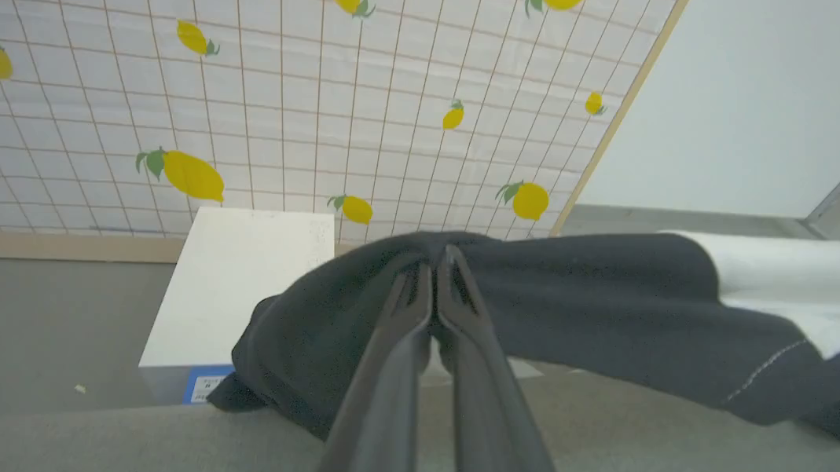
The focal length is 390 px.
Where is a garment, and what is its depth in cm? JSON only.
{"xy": [593, 315], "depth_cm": 15.4}
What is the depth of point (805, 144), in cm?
107.8
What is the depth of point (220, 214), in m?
0.648
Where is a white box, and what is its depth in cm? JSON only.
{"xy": [241, 275], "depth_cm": 56.9}
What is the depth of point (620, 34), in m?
0.571
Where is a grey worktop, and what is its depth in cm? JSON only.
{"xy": [115, 464], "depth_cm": 19.6}
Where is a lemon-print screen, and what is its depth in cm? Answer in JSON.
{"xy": [272, 102], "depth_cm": 55.1}
